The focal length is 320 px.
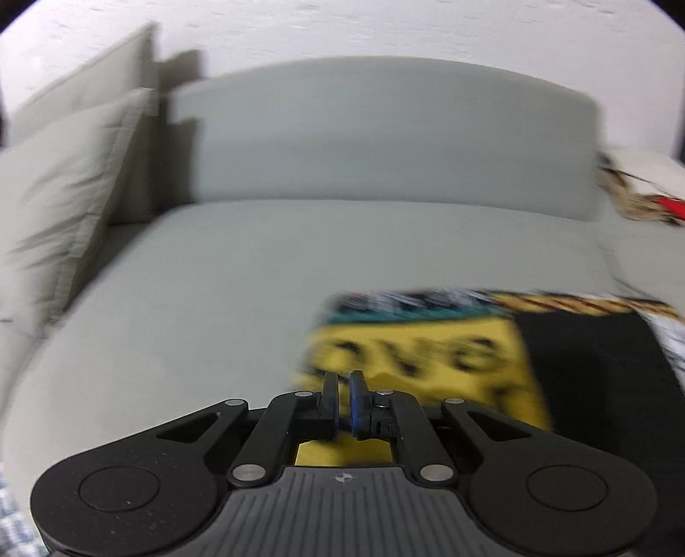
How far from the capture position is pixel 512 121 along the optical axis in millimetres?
451

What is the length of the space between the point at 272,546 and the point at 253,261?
1.375ft

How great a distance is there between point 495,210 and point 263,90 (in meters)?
0.48

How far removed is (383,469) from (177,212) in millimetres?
676

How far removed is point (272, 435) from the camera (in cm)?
7.3

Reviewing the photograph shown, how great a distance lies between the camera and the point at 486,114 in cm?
45.8

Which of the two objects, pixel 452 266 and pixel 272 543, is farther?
pixel 452 266

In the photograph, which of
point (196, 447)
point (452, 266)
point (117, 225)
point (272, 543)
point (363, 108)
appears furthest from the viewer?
point (117, 225)

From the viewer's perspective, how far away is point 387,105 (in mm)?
492

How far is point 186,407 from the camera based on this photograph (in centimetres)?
26.4

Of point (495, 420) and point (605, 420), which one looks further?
point (605, 420)

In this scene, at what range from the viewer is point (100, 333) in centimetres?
34.8

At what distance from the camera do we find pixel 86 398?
0.27m

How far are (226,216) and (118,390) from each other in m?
0.36

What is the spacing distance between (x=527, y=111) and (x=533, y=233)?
22.1 cm

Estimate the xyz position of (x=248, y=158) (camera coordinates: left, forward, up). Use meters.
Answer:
(0.183, 0.578, 0.236)

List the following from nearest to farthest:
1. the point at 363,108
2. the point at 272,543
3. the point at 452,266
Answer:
the point at 272,543 < the point at 452,266 < the point at 363,108

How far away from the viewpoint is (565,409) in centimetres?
20.3

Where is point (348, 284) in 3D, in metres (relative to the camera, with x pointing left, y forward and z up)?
(-0.007, 0.380, -0.007)

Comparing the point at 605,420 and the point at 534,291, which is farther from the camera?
the point at 534,291

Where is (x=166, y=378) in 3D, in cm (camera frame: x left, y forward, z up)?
(18.7, 29.1, -10.2)

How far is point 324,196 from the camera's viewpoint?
0.57 m

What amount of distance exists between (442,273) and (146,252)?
19.15 inches
